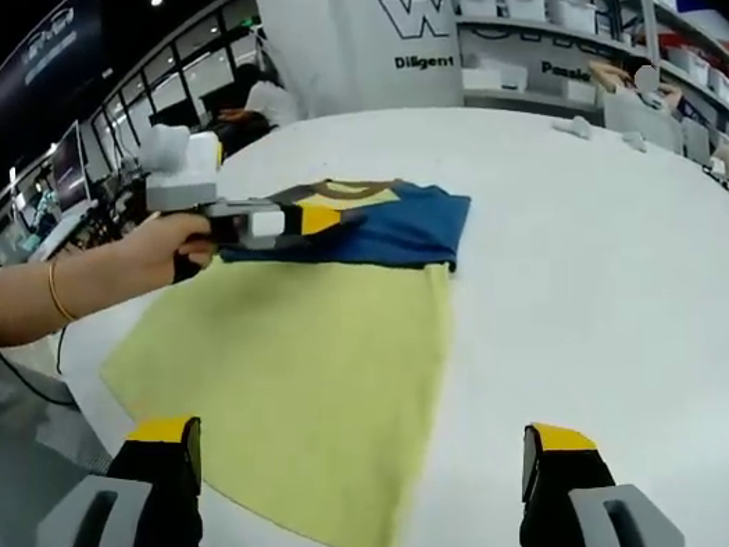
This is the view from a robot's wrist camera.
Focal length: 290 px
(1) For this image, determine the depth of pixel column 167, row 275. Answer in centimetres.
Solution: 21.2cm
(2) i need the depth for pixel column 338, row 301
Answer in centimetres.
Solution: 26.2cm
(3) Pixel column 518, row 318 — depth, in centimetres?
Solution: 21.3cm
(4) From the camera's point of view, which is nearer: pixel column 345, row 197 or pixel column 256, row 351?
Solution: pixel column 256, row 351
